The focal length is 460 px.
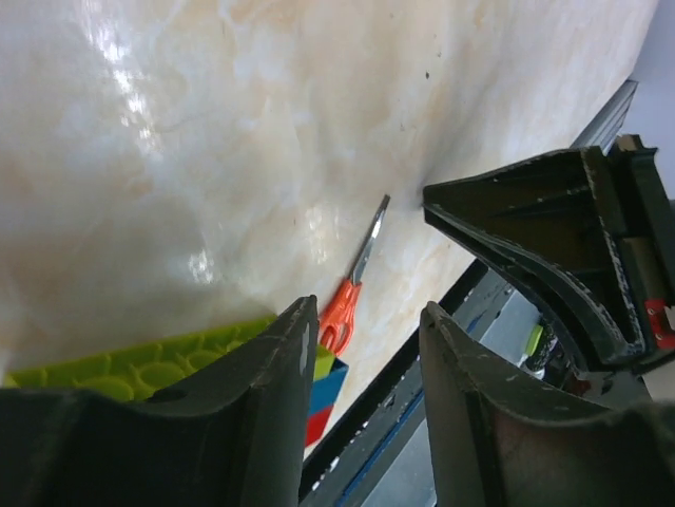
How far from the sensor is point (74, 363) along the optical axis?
125 mm

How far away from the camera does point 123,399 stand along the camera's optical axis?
0.394 ft

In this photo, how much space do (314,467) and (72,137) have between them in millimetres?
275

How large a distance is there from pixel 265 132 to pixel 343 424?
25.1 centimetres

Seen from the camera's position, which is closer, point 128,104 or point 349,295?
point 128,104

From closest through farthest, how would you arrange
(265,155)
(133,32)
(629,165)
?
1. (133,32)
2. (265,155)
3. (629,165)

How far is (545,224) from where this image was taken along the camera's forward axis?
207 millimetres

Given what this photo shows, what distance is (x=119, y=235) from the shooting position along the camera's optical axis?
0.395 feet

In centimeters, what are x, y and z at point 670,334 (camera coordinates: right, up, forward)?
(13.0, -3.2, 16.9)

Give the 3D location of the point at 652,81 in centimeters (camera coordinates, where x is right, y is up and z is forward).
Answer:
(49.0, 26.7, 67.3)

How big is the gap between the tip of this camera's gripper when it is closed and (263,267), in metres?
0.04

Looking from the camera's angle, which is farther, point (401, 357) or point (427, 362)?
point (401, 357)

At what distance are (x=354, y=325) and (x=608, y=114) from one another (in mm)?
568

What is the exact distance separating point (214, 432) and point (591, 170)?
204 millimetres

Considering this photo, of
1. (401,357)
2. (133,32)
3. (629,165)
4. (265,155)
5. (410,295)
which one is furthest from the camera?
(401,357)

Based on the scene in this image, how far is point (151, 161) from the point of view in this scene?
11.9 centimetres

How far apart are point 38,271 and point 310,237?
9.8cm

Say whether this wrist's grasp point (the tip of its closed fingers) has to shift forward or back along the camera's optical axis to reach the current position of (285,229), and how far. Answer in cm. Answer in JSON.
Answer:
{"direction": "forward", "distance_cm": 2.3}

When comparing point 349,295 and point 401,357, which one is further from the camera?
point 401,357

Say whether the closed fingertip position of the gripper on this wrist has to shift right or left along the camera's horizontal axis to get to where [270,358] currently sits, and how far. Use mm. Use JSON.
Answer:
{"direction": "left", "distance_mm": 23}

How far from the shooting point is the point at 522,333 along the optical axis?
0.78 m

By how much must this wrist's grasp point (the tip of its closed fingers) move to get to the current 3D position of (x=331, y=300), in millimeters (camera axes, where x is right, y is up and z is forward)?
(-12, -3, 73)

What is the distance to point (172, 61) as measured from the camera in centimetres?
11.1

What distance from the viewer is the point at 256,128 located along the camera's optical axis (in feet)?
0.46

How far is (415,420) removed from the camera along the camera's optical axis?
0.43 metres

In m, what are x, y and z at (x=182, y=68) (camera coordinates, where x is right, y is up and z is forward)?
(-0.038, 0.046, 0.114)

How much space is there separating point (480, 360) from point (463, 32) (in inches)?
6.97
